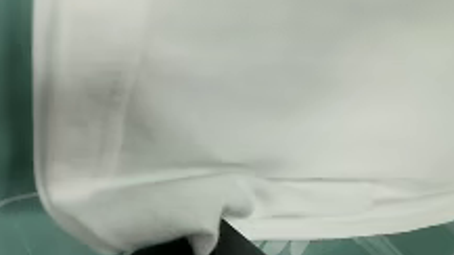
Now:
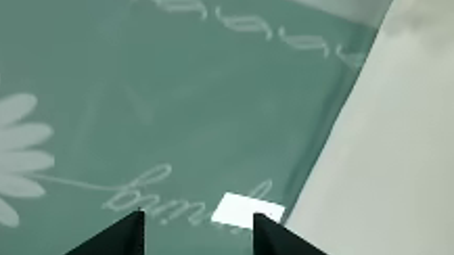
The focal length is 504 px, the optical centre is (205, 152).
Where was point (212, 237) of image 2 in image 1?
out of view
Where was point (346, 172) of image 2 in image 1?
[199, 48]
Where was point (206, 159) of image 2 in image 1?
out of view
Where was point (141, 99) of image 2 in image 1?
out of view
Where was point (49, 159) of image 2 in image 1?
out of view
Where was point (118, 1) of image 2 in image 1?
out of view
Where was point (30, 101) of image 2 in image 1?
out of view
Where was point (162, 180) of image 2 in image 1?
out of view
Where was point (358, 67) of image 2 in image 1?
out of view
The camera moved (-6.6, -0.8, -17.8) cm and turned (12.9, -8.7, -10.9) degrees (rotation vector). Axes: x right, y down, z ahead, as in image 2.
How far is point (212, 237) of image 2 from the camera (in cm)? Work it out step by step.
Same point in image 1: out of view, so can't triangulate
Depth by eye ≈ 31.6 cm
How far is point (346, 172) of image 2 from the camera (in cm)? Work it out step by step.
Same point in image 1: (199, 48)
Lens distortion: small
With the camera's turn undone = (199, 48) rotated by (-12.9, 8.7, 10.9) degrees = (284, 170)
Shift in x = 284 − 346 = -62 px
Pixels from centre = 284 − 205 = 79 px
Depth = (focal length × move right − pixels from centre × move ahead) / shift = (504 × (-6.6) − 79 × (-17.8)) / (-62) = (-3326.4 − (-1406.2)) / (-62) = -1920.2 / (-62) = 31.0 cm
